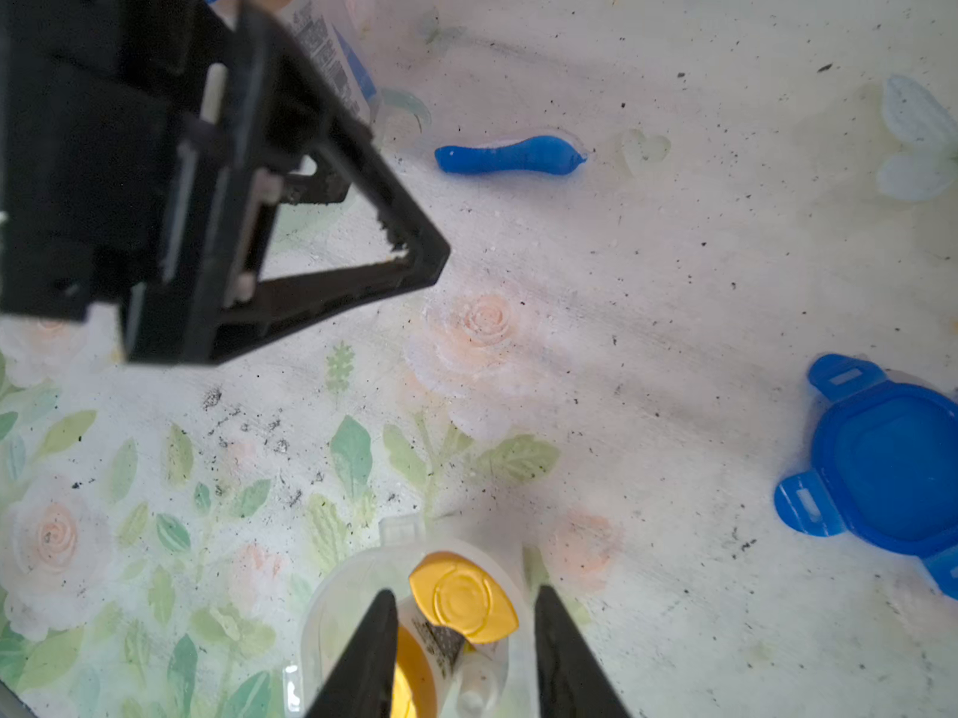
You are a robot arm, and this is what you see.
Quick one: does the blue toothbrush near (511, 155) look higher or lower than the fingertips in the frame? In the frame, the blue toothbrush near (511, 155) appears higher than the fingertips.
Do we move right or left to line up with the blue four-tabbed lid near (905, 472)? The blue four-tabbed lid near (905, 472)? right.
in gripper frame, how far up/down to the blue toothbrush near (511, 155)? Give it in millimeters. The up/down offset of the blue toothbrush near (511, 155) from the tool axis, in the gripper's own frame, is 90 mm up.
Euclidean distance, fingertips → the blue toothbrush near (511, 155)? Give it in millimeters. My estimate: 277 mm.
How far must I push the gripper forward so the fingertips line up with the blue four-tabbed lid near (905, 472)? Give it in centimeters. Roughly 11.4 cm.
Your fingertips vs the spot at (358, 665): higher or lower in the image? The fingertips are higher in the image.
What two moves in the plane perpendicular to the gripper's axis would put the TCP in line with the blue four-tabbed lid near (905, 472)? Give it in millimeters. It's 241 mm to the right and 54 mm down in the gripper's frame.
